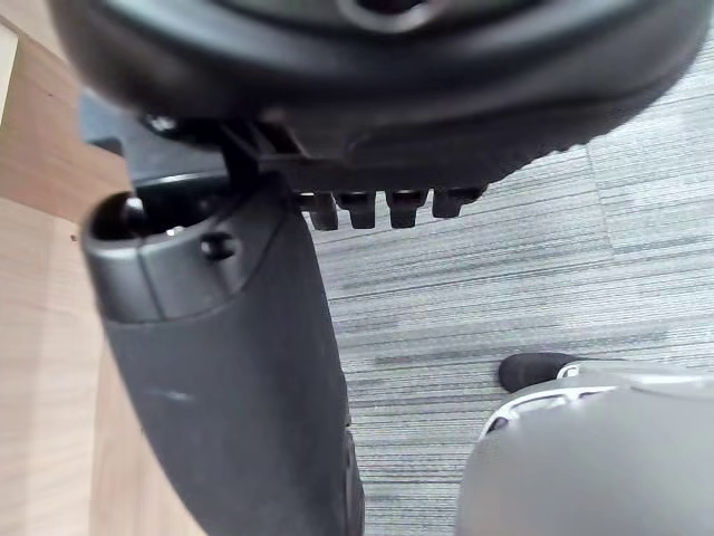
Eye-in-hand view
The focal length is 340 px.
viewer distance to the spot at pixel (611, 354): 50 cm
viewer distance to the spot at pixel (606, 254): 52 cm
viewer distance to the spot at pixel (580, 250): 53 cm
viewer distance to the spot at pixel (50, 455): 55 cm
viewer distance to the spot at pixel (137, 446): 59 cm
